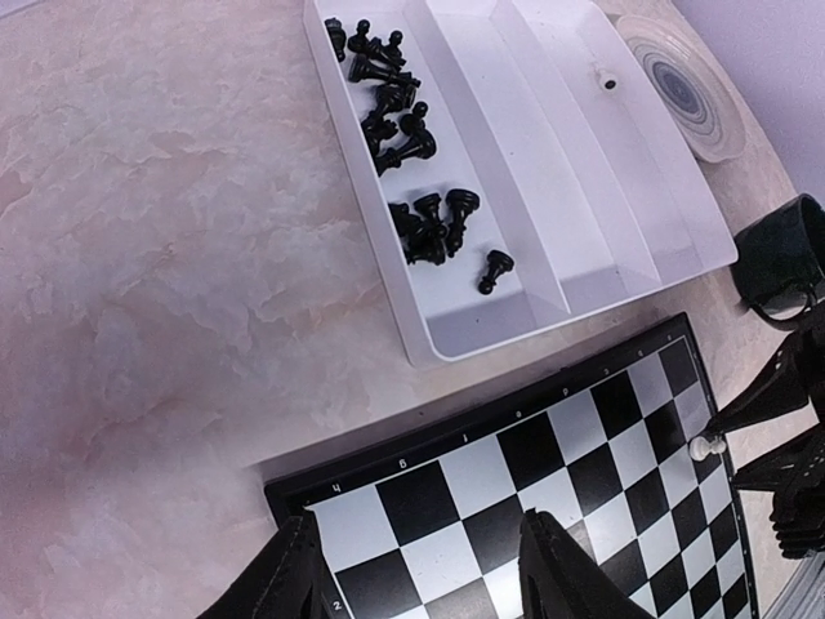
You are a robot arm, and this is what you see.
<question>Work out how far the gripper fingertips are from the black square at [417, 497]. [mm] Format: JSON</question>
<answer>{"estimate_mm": 105}</answer>
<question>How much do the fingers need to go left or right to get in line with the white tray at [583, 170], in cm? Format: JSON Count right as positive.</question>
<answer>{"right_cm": 11.7}</answer>
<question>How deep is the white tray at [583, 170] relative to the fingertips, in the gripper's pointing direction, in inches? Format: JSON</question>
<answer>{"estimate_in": 9.4}</answer>
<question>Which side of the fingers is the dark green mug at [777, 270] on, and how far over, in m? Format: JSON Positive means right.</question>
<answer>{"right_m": 0.293}</answer>
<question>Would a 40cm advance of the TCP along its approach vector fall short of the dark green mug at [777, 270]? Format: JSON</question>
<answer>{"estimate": false}</answer>
